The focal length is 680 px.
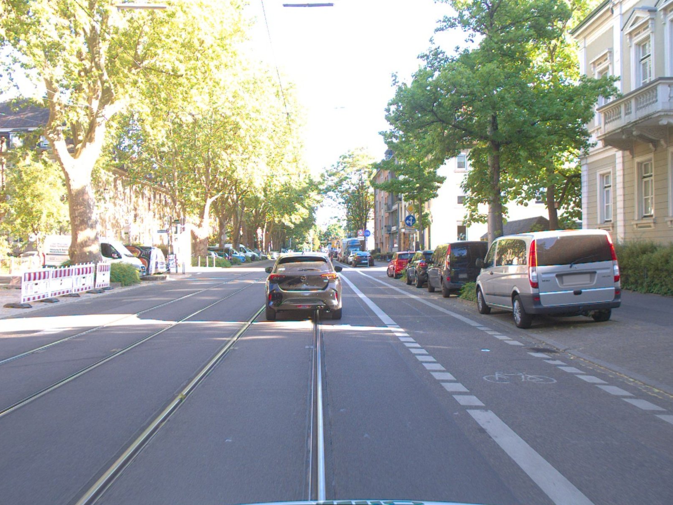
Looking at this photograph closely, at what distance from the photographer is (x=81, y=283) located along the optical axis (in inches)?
1013

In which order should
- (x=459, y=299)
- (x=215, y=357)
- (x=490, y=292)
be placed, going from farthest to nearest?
(x=459, y=299)
(x=490, y=292)
(x=215, y=357)

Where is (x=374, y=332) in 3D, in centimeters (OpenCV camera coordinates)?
(71, 143, 1277)

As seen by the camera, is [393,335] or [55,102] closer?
[393,335]

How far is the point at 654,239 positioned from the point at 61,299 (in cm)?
1946

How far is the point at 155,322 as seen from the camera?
48.6 ft

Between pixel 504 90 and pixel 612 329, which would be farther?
pixel 504 90

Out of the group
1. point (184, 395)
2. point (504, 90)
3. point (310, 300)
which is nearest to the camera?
point (184, 395)

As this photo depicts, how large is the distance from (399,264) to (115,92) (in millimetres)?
16821

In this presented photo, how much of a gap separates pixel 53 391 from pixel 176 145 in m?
59.5

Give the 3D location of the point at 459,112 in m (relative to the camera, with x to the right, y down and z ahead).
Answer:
(3.21, -3.50, 17.79)

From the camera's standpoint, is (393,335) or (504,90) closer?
(393,335)

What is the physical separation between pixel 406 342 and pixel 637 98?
1369cm

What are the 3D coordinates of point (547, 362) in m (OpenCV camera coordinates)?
(3.00, 1.49, 9.70)

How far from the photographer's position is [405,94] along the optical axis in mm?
17922

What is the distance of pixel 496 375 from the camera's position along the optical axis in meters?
8.47

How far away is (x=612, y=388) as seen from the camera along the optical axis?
312 inches

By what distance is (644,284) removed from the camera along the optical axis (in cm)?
1949

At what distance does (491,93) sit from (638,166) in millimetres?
7549

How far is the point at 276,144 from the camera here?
211 ft

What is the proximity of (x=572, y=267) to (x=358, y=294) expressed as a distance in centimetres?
1106

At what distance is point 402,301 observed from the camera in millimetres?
20514

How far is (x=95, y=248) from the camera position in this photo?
32.2 meters
